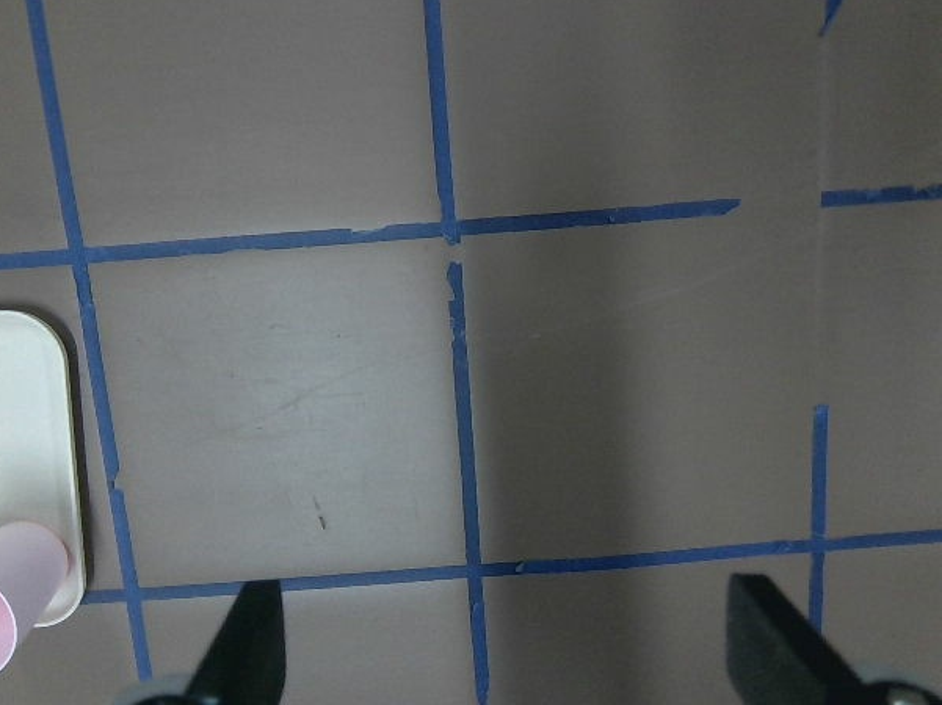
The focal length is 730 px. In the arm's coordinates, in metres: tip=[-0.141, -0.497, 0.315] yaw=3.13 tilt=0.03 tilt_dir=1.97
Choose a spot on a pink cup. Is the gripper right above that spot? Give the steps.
Pink cup: pixel (3, 578)
Where the gripper would land: (460, 349)
Offset right in the image ≈ -0.274 m
Offset up in the image ≈ -0.119 m
Image right, in the arm's axes = (cos(yaw), sin(yaw)) = (cos(3.13), sin(3.13)) = (-1.000, 0.012)
Image up, in the arm's axes = (-sin(yaw), cos(yaw)) = (-0.012, -1.000)
Move = offset right * image right + offset up * image up = -0.274 * (-1.000, 0.012) + (-0.119) * (-0.012, -1.000) = (0.275, 0.116) m
Target = tip + move = (-0.141, -0.497) + (0.275, 0.116) = (0.134, -0.381) m
Length of the move = sqrt(0.275^2 + 0.116^2) = 0.298 m
Lined up (within 0.02 m)? 0.298 >= 0.02, so no
